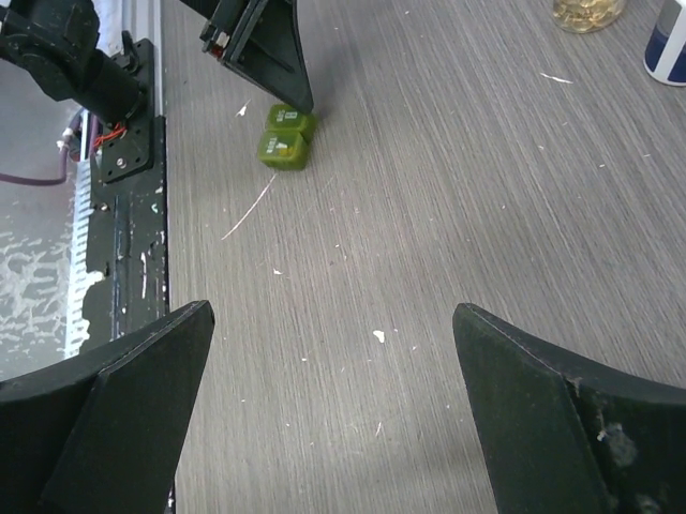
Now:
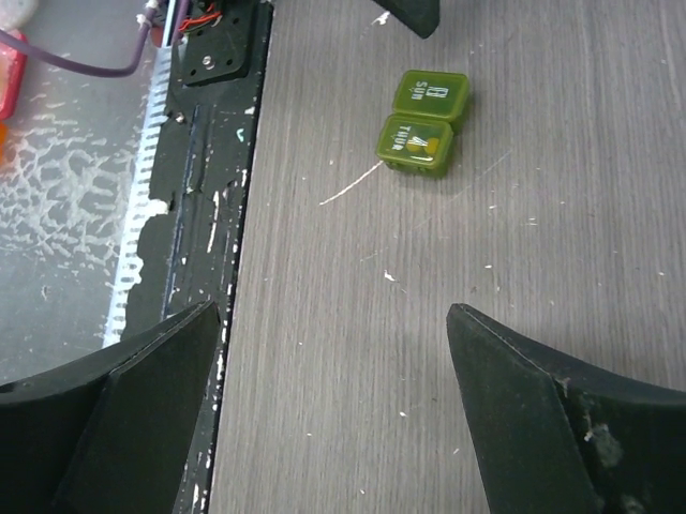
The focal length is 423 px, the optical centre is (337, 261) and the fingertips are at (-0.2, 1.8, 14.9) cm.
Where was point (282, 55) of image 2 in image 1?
[177, 148]
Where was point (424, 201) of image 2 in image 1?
[290, 217]
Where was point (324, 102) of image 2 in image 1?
[212, 172]
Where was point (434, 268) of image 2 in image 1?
[304, 256]
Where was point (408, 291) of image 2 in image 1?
[291, 277]
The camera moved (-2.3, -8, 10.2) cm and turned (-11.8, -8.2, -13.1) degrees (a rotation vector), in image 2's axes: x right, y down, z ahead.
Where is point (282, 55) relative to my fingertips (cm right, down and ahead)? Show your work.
Match in image 1: (177, 148)
Lens distortion: small
Without the rotation = (177, 148) rotated by (11.8, 8.2, 13.1) degrees = (273, 26)
Shift in y = 26 − 55 = -29 px
Pixels from centre = 26 − 261 = -235 px
Depth = (focal length × move down − pixels from centre × move ahead) / shift = (423 × (-8) − (-235) × 10.2) / (-29) = (-3384 − (-2397)) / (-29) = -987 / (-29) = 34.0 cm
Right of the camera ≈ -4.4 cm
Down from the camera ≈ -16.8 cm
Offset = (right, down, depth) − fingertips = (-4.4, -16.8, 34.0) − (-0.2, 1.8, 14.9) = (-4.2, -18.6, 19.1) cm
Between the fingers? no
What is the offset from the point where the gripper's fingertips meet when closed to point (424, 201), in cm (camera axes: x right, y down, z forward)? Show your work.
Match in image 1: (290, 217)
Lens distortion: small
Without the rotation = (290, 217) rotated by (11.8, 8.2, 13.1) degrees = (372, 124)
Shift in y = 124 − 201 = -77 px
Pixels from centre = 124 − 261 = -137 px
Depth = (focal length × move down − pixels from centre × move ahead) / shift = (423 × (-8) − (-137) × 10.2) / (-77) = (-3384 − (-1397.4)) / (-77) = -1986.6 / (-77) = 25.8 cm
Right of the camera = (x − centre x) × depth / focal length = (424 − 337) × 25.8 / 423 = 5.3 cm
Down from the camera = (y − centre y) × depth / focal length = (201 − 261) × 25.8 / 423 = -3.7 cm
Offset = (right, down, depth) − fingertips = (5.3, -3.7, 25.8) − (-0.2, 1.8, 14.9) = (5.5, -5.5, 10.9) cm
Between the fingers? no
